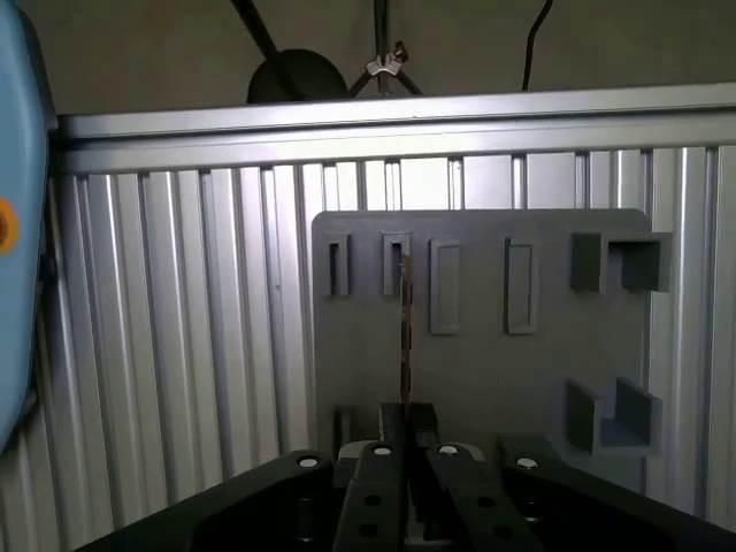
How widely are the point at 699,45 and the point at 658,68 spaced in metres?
0.113

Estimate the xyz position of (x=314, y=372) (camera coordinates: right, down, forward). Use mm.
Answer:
(-34, 58, 289)

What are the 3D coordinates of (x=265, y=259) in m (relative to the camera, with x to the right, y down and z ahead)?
(-0.067, -0.014, 0.293)

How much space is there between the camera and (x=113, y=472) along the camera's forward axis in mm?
309

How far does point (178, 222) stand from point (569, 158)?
0.819 feet

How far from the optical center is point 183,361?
11.79 inches

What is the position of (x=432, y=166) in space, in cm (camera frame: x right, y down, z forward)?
(4.0, -7.1, 28.3)

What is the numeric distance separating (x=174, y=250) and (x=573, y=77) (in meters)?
1.142

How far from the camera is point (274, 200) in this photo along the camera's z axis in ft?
0.949

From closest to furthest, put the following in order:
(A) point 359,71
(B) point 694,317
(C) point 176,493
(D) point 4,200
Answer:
(D) point 4,200 → (B) point 694,317 → (C) point 176,493 → (A) point 359,71

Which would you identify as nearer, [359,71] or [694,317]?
[694,317]

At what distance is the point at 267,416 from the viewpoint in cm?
30.2

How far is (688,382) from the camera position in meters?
0.291

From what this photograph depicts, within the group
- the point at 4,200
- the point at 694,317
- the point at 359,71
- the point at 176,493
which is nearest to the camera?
the point at 4,200

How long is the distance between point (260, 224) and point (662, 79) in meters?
1.238

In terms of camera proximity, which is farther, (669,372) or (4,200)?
(669,372)

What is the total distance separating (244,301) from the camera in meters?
0.295

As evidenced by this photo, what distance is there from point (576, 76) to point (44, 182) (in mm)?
1194

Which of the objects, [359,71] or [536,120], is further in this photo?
[359,71]

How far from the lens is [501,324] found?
0.282 m

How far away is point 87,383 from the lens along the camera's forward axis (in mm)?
302

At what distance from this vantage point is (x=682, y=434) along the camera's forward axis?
294 millimetres

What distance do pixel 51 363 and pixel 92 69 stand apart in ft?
3.804
